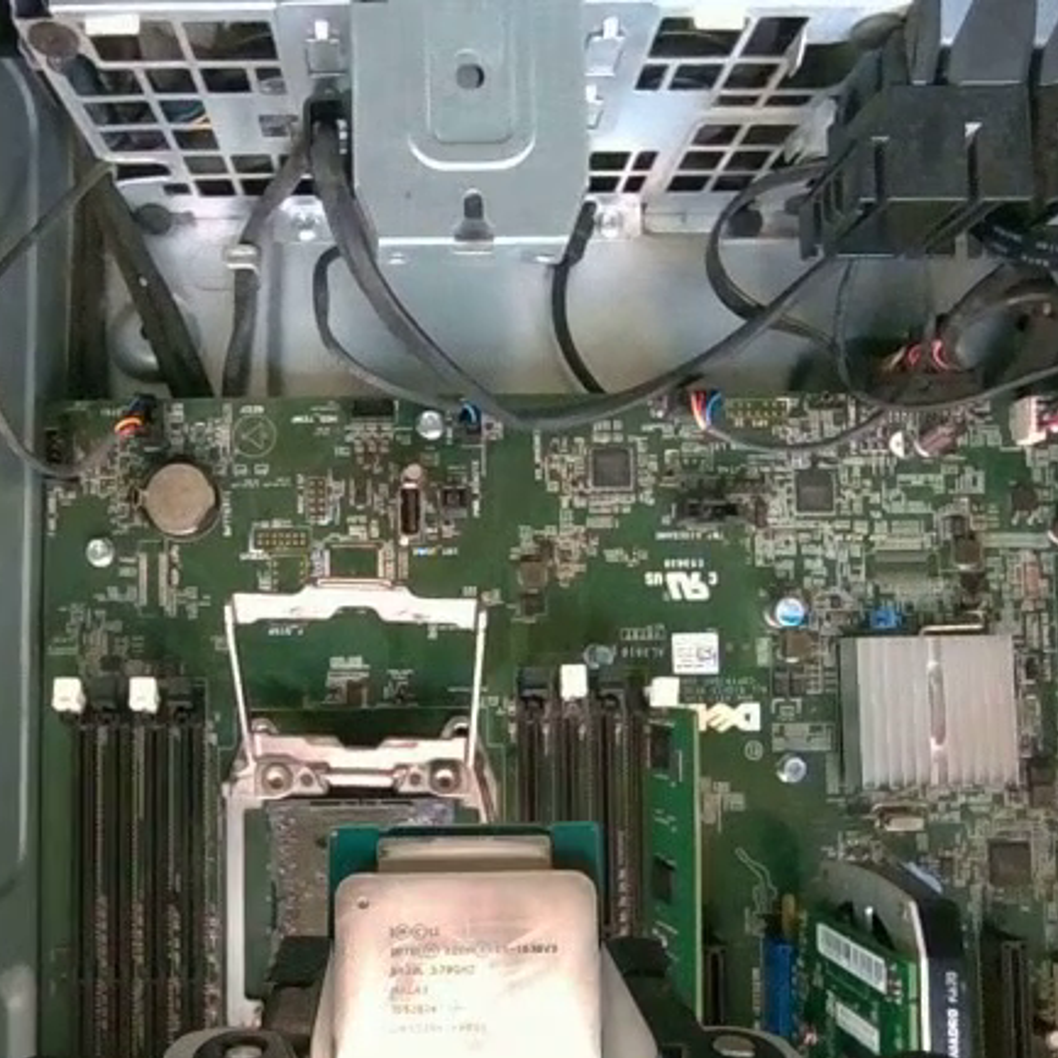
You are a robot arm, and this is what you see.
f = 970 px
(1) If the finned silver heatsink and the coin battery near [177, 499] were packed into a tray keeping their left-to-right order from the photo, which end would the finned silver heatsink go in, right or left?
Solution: right
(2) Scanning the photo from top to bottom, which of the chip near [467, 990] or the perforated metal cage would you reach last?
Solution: the chip
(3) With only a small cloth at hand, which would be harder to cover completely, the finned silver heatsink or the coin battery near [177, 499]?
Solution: the finned silver heatsink
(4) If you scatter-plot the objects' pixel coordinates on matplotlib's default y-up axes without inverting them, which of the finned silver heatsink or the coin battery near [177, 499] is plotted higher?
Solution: the finned silver heatsink
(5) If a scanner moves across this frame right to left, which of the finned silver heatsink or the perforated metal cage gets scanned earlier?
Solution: the finned silver heatsink
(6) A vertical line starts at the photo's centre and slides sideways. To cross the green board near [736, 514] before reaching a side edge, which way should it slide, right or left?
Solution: right
